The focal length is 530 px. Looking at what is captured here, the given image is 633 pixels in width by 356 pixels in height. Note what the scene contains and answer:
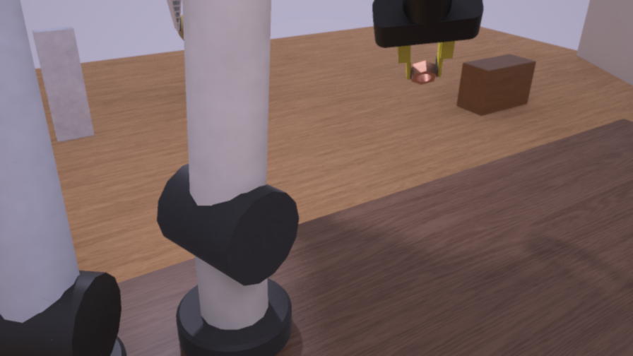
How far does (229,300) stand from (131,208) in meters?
1.89

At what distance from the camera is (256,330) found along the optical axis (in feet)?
1.82

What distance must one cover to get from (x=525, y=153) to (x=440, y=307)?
51.6 centimetres

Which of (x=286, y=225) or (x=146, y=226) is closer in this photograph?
(x=286, y=225)

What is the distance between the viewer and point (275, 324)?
1.845ft

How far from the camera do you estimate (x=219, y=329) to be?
0.56 meters

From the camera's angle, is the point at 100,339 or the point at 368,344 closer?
the point at 100,339

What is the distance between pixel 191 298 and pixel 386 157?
7.410 feet

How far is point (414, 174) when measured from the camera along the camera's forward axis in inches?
103.34

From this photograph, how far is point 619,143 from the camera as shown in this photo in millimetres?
1091

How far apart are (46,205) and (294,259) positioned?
0.37 meters

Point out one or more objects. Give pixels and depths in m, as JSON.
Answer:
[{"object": "nut", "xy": [423, 72], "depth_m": 0.740}]

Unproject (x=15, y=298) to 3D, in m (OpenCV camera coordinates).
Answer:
(-0.240, 0.096, 0.425)

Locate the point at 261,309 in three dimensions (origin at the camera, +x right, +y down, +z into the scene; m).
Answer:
(-0.058, 0.139, 0.566)

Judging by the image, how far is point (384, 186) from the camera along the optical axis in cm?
250.9

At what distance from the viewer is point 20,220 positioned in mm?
399

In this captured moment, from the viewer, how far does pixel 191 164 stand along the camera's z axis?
48.8cm

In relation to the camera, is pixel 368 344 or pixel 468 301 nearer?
pixel 368 344
